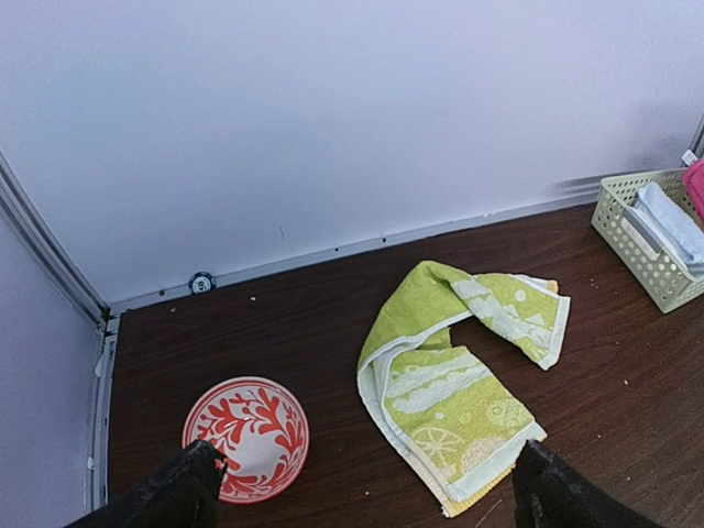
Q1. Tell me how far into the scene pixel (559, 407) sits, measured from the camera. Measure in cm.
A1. 33.2

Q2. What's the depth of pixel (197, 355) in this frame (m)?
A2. 0.401

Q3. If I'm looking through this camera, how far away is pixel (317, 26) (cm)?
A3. 30.8

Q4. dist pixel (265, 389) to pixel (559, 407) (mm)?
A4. 296

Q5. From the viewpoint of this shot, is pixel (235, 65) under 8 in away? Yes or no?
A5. No.

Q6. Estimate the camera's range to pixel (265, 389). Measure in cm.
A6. 31.8

